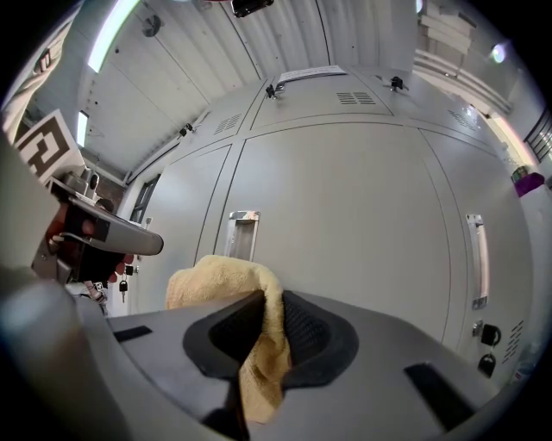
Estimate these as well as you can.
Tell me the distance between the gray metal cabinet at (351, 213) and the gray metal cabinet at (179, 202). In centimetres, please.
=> approximately 27.2 centimeters
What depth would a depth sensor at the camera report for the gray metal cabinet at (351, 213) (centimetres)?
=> approximately 11.2 centimeters
